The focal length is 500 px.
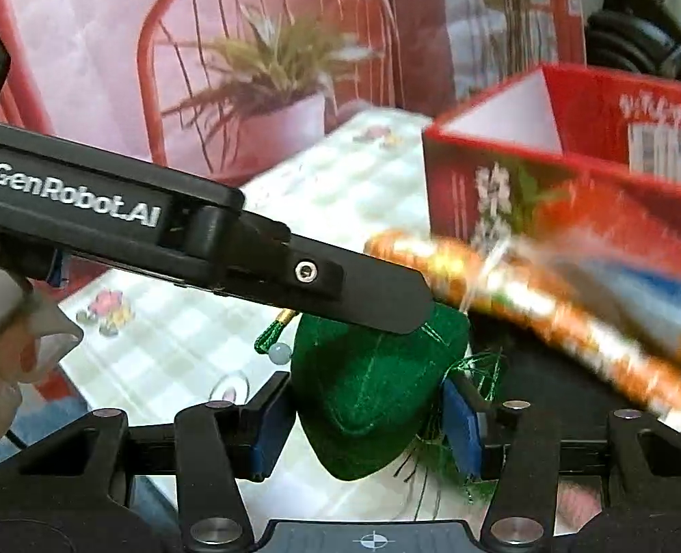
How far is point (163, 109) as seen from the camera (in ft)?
2.04

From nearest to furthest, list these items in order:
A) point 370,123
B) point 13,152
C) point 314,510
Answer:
point 13,152, point 314,510, point 370,123

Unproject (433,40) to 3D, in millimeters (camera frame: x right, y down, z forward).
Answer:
(152, -396, 785)

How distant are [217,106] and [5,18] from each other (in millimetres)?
321

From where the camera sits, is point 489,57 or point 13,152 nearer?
point 13,152

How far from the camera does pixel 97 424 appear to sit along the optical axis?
3.19 inches

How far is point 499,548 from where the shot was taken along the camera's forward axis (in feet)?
0.18

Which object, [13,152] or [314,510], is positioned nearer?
[13,152]

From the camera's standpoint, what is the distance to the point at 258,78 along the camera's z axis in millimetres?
670

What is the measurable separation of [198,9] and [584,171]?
20.97 inches

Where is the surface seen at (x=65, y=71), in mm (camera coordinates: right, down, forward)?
(-345, -250, 532)

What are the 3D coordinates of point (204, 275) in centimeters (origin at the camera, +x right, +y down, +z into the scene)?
(-2.3, 0.0, 8.6)

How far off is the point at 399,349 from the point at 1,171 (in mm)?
97

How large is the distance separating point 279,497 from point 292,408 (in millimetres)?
185

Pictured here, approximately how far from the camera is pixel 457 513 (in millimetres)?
252

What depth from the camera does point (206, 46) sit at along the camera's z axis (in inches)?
24.07

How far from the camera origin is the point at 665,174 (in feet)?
1.39

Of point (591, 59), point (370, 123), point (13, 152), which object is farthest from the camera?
point (591, 59)

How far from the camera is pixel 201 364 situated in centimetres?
39.0

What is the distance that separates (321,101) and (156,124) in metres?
0.25

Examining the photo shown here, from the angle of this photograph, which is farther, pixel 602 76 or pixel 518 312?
pixel 602 76

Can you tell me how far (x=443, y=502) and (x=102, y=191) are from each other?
248 millimetres

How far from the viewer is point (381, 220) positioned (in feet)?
1.67
